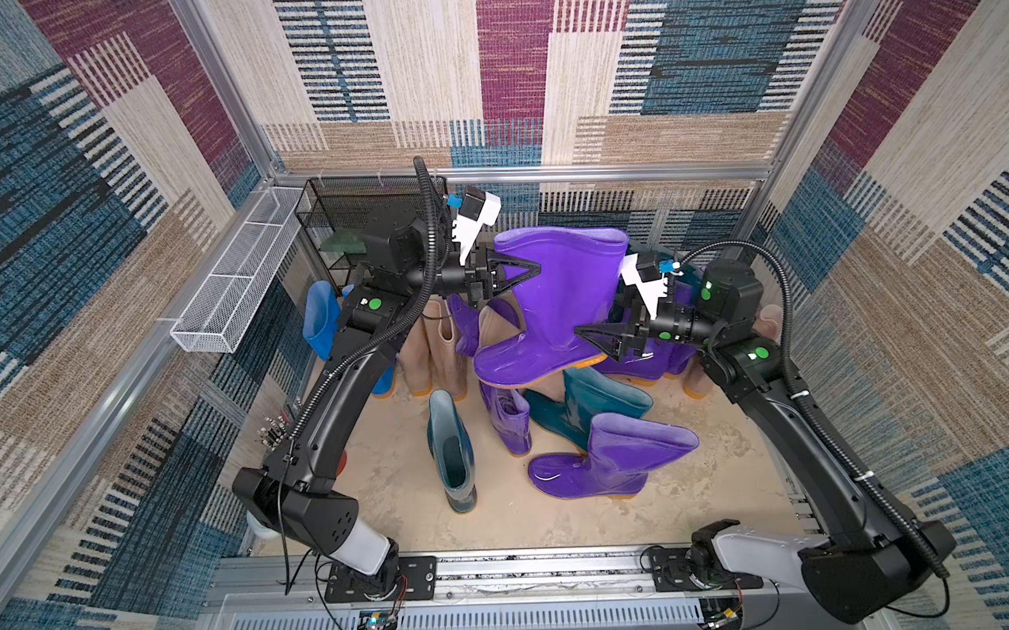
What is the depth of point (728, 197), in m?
1.045
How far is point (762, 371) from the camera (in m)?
0.479
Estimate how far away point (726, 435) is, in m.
0.929
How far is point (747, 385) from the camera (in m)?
0.479
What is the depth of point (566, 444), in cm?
90.2
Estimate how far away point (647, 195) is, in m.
1.046
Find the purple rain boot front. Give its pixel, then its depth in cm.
(635, 441), 64.2 cm
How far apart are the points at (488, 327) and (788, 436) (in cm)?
57.1
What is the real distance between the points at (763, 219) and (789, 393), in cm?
75.3
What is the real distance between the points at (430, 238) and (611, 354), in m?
0.329
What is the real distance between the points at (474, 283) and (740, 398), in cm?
36.3
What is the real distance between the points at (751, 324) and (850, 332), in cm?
44.0
